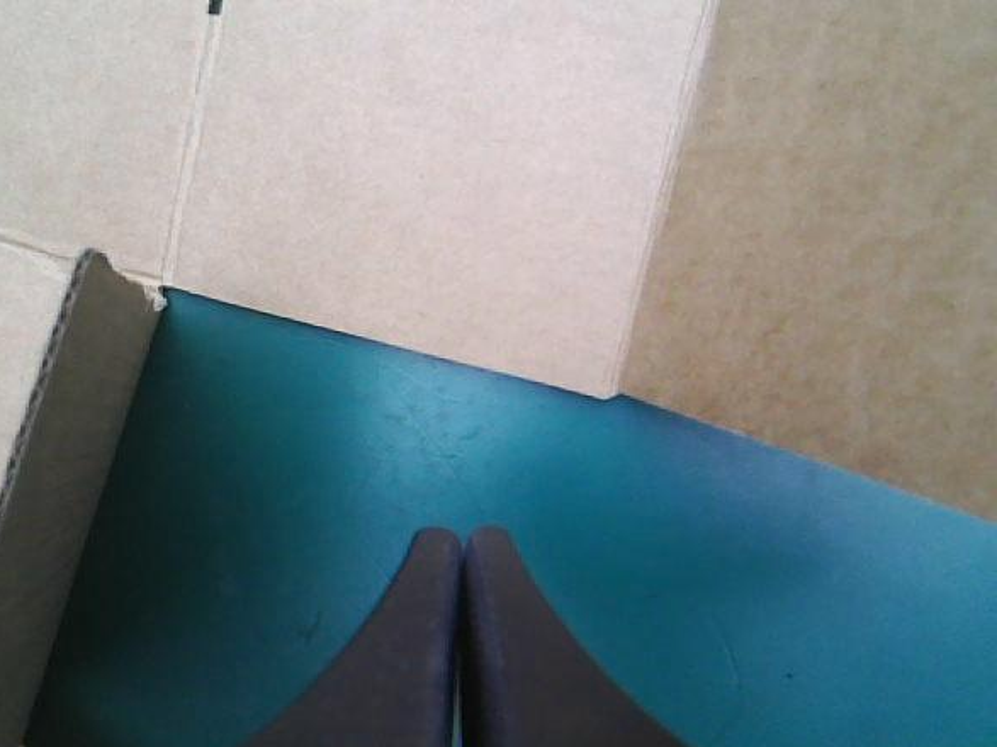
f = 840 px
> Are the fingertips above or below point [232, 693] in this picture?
above
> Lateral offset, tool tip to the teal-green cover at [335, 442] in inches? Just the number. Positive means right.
-1.0
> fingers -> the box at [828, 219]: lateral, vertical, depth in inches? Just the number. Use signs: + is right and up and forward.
2.2, 1.9, 1.0
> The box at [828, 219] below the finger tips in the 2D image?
no
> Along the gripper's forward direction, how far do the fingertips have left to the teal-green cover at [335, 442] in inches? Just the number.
2.4
